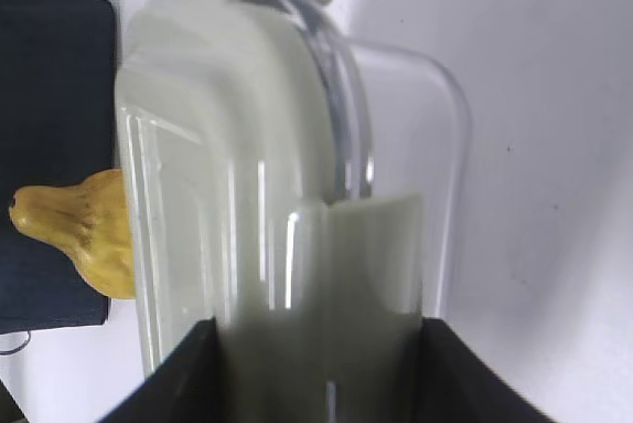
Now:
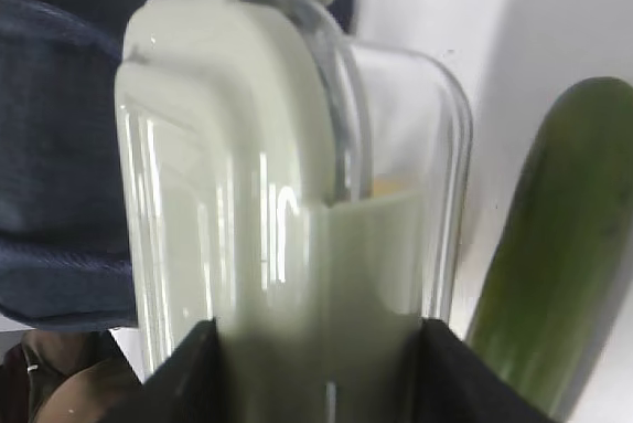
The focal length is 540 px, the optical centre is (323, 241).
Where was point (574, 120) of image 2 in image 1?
hidden
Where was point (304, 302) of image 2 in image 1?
moved
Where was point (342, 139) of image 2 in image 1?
moved
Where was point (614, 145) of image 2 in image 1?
hidden
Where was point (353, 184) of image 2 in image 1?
moved
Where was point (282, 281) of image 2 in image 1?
moved
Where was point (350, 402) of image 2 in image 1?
moved
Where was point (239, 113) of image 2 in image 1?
moved
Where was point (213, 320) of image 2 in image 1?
moved
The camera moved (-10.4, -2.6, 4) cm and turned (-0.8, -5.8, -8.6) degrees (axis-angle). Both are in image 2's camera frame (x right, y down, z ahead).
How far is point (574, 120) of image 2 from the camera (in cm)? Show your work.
Match in image 1: hidden, so can't triangulate
Depth: about 19.5 cm
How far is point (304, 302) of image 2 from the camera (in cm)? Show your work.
Match in image 1: it moved, so can't triangulate
Depth: about 9.4 cm
